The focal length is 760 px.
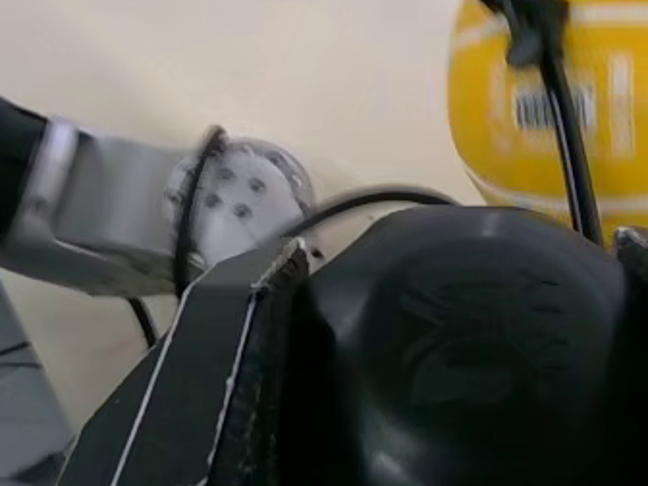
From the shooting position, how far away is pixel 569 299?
0.255 feet

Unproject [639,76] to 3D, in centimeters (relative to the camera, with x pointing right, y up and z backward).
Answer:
(10.3, 5.5, -23.8)

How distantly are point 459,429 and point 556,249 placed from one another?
2.4 centimetres

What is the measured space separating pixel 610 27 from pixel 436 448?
0.210 m

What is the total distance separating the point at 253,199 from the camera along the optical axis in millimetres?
290

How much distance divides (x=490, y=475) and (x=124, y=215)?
24.0 centimetres

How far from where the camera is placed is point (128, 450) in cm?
6.2

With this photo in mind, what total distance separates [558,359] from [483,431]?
1.0cm

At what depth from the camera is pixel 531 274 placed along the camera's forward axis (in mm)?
80

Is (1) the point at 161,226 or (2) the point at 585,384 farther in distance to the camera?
(1) the point at 161,226

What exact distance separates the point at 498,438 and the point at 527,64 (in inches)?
7.18

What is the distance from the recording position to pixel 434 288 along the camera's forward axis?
3.16 inches

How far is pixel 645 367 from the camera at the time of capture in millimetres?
76

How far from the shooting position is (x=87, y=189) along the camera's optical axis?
0.288 metres

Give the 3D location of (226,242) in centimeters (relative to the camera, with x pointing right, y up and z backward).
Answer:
(-3.5, 0.0, -28.3)

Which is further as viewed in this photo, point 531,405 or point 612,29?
point 612,29

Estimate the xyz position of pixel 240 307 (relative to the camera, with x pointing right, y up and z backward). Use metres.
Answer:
(-0.008, -0.006, -0.074)

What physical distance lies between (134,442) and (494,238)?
0.044m

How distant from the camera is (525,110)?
266mm

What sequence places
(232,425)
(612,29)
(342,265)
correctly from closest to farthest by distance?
(232,425) → (342,265) → (612,29)

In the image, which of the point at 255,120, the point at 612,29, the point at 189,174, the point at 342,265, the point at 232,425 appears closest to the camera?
the point at 232,425

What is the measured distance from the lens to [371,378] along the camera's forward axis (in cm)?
7.5
